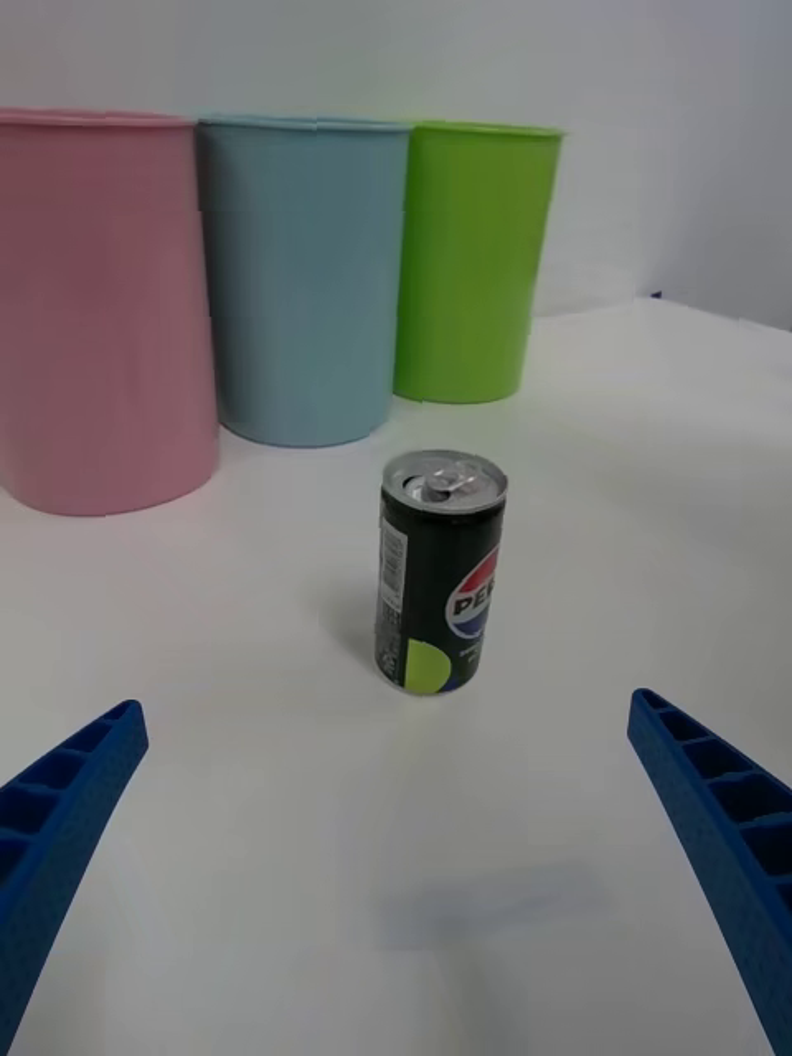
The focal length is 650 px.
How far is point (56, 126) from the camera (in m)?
0.305
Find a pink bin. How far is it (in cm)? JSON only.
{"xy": [94, 307], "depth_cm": 35.8}
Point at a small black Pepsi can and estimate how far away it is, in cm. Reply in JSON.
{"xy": [439, 575], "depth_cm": 26.5}
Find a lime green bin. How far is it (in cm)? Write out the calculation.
Position in the image: (474, 254)
Endpoints: (464, 403), (487, 125)
Apparent span = √((487 - 464)² + (403 - 125)²) = 279 px
Real span ≈ 22.1 cm
Depth = focal length × real span / apparent span = 650 × 22.1 / 279 = 51.5 cm
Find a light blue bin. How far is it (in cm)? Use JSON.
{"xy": [307, 276], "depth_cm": 44.5}
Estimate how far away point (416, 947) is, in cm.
20.9
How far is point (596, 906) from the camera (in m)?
0.223
